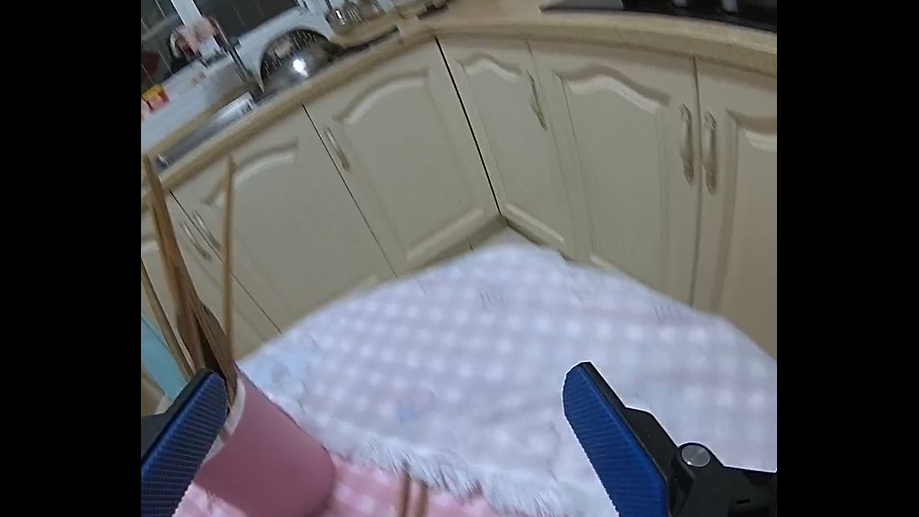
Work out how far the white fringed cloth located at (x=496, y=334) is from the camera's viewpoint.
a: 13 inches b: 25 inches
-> a
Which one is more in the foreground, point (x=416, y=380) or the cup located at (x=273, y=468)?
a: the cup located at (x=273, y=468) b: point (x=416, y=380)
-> a
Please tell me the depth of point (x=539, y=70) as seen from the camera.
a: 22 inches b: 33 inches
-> b
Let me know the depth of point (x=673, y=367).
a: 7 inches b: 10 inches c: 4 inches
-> b
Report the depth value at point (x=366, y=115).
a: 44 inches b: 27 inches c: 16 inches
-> a
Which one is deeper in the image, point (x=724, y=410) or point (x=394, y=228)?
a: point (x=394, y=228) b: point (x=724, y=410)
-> a
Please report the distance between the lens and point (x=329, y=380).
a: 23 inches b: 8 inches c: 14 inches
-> c
